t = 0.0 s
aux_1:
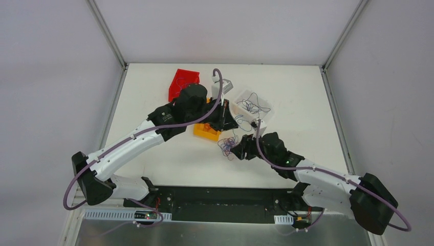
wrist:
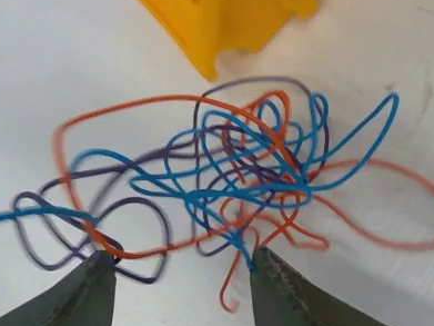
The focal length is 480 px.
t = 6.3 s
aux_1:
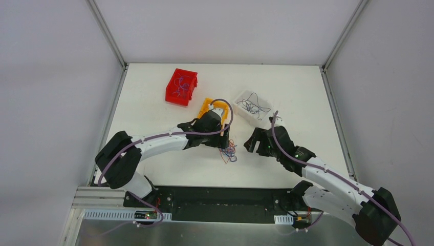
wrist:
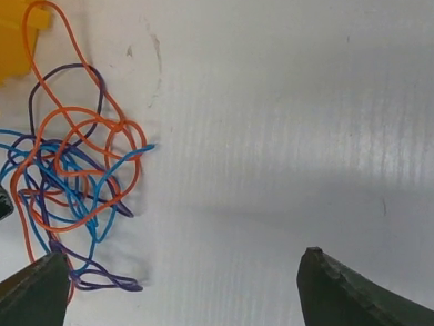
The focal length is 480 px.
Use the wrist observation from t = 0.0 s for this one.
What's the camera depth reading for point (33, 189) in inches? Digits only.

12.3

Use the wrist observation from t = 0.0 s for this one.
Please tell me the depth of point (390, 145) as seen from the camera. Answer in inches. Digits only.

8.4

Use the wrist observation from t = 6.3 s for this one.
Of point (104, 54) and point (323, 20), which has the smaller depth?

point (323, 20)

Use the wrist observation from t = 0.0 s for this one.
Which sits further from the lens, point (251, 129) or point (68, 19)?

point (68, 19)

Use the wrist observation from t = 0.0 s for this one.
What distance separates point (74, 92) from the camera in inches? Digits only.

12.4

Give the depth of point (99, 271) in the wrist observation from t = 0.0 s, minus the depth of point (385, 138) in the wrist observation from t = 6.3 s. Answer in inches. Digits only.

-3.0

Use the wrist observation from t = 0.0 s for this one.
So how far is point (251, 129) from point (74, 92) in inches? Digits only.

5.4

